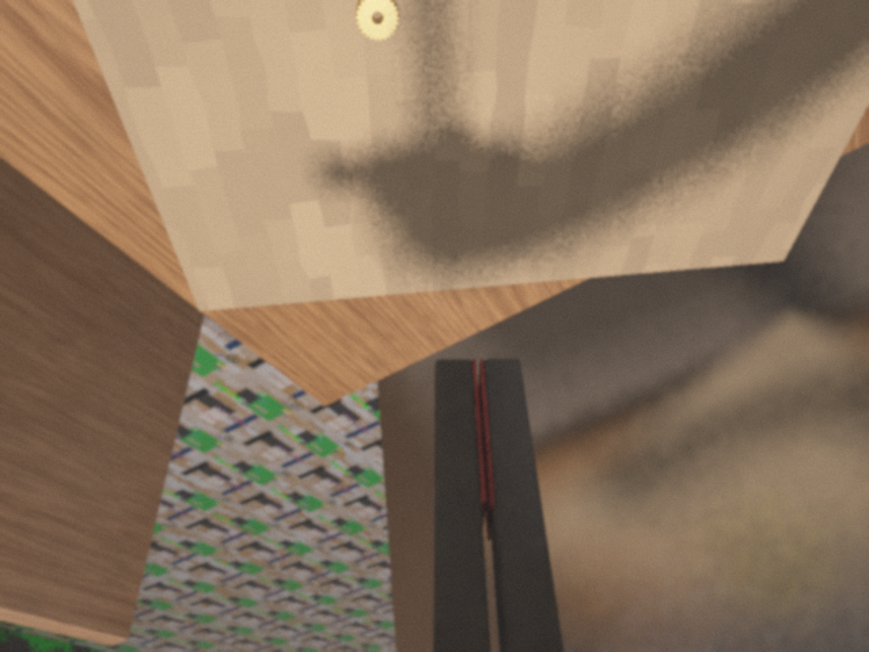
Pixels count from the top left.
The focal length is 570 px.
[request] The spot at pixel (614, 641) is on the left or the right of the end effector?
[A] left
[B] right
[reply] [B] right
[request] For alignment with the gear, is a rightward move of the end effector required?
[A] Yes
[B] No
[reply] [B] No
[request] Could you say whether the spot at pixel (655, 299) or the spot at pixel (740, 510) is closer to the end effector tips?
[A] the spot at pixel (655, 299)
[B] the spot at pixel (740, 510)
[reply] [B] the spot at pixel (740, 510)
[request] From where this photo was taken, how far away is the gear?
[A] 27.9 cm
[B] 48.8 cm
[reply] [A] 27.9 cm
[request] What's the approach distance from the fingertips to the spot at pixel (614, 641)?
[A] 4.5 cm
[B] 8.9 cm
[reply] [A] 4.5 cm
